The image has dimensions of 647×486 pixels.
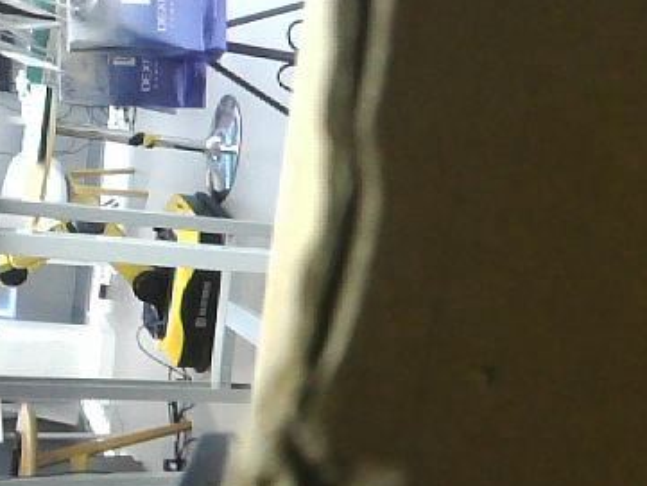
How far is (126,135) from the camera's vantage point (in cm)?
607.3

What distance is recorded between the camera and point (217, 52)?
2.696m

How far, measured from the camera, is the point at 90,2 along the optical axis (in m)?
2.500

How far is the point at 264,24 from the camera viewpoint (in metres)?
3.513

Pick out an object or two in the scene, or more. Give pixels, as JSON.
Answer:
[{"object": "board", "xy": [610, 327]}]

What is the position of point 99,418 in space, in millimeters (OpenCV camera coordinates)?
(-1393, 1097, 5403)

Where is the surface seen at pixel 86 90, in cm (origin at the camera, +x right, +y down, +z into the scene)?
(-73.1, -47.2, 270.2)

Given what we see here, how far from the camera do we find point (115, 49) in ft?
8.568

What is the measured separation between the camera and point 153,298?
16.494 feet

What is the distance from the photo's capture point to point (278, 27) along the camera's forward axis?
137.41 inches

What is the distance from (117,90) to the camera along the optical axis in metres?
2.721
